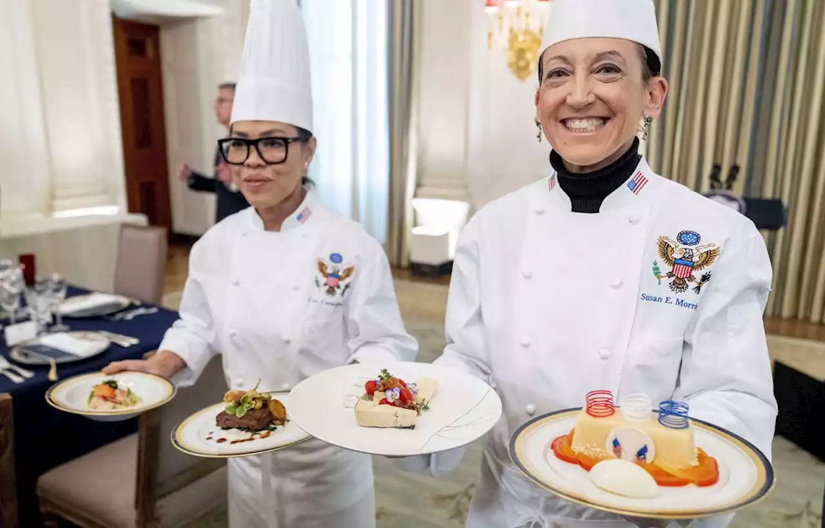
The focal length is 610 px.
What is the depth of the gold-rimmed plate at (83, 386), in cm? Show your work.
Opposite edges: (45, 397), (175, 394)
Real size across the line of sight ≈ 28.2 cm
Size in the image = √((175 - 45)² + (397 - 394)²) = 130 px
Distance = focal length × real size / size in the image = 610 × 28.2 / 130 = 132.3 cm
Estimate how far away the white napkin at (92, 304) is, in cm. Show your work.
Opposite edges: (58, 308), (126, 300)
Real size across the line of sight ≈ 26.8 cm
Size in the image = √((126 - 58)² + (308 - 300)²) = 68 px
Distance = focal length × real size / size in the image = 610 × 26.8 / 68 = 240.4 cm
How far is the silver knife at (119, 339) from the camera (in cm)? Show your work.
Opposite edges: (98, 332), (139, 342)
Real size across the line of sight ≈ 13.6 cm
Size in the image = √((139 - 98)² + (342 - 332)²) = 42 px
Distance = focal length × real size / size in the image = 610 × 13.6 / 42 = 197.5 cm
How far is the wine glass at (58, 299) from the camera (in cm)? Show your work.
Opposite edges: (56, 273), (60, 331)
Real size across the line of sight ≈ 20.3 cm
Size in the image = √((60 - 56)² + (331 - 273)²) = 58 px
Distance = focal length × real size / size in the image = 610 × 20.3 / 58 = 213.5 cm
